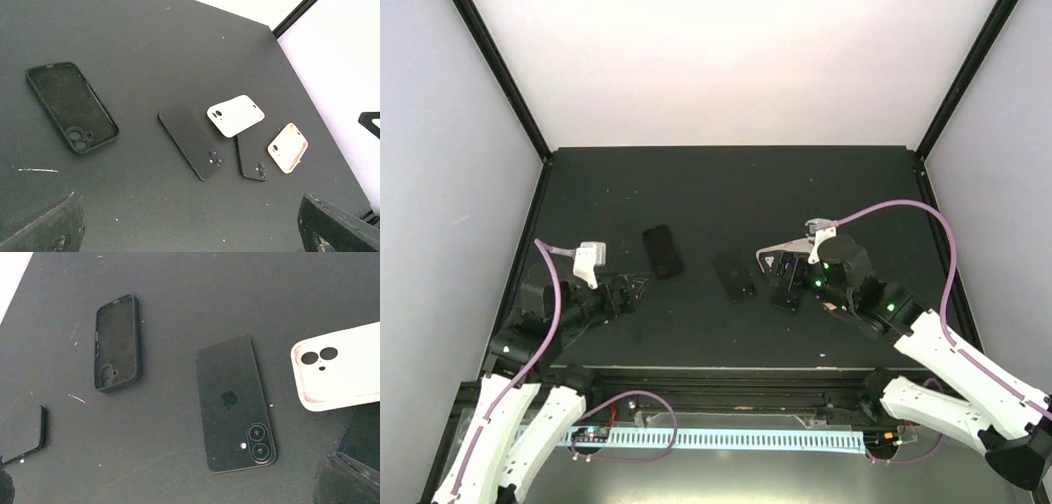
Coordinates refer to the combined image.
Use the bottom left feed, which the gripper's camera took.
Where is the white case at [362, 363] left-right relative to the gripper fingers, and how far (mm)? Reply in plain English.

The off-center distance of the white case at [362, 363] from the gripper centerline is 182 mm right.

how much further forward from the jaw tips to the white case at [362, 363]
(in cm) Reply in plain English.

The remaining forward travel before the fingers are even with the white case at [362, 363] is 19.3 cm.

